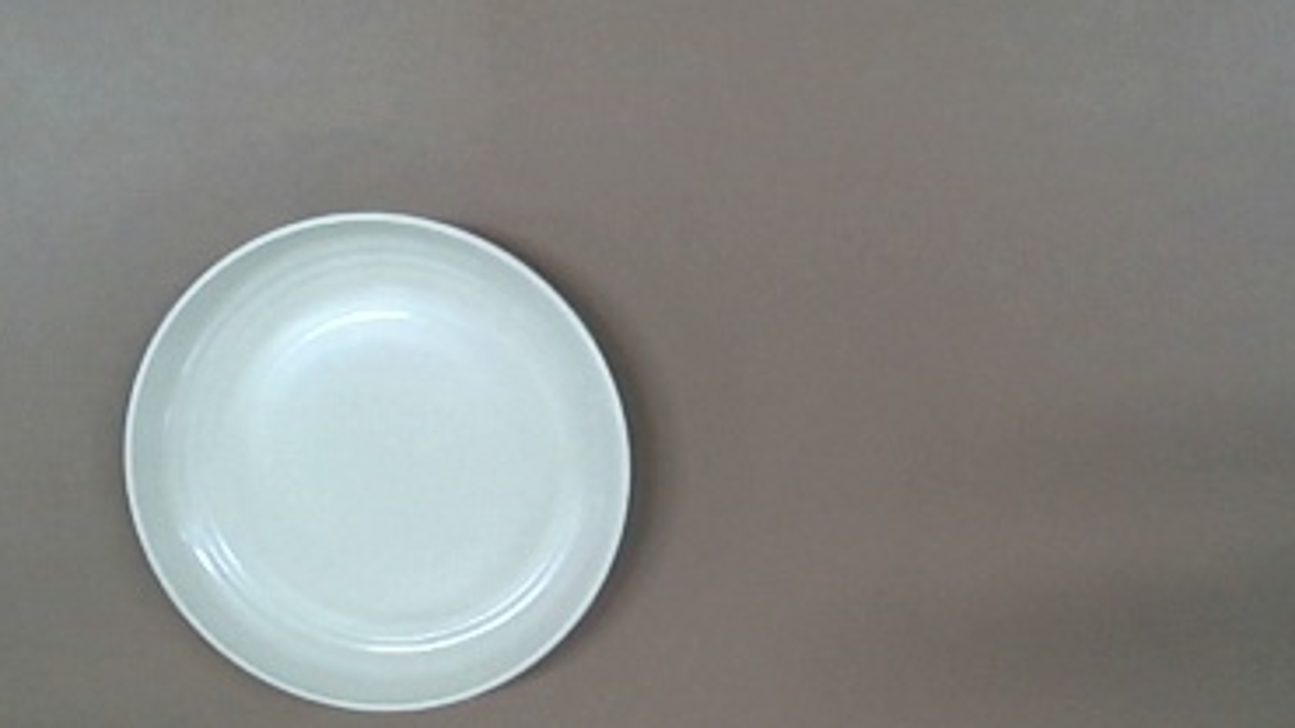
How far into the scene is the empty beige plate at pixel column 383, row 460, counting from the camera (cm)? No need to be exact. Leave out the unit. -> 55
teleop here, will the empty beige plate at pixel column 383, row 460 fit between the pads at 9 cm open? -> no
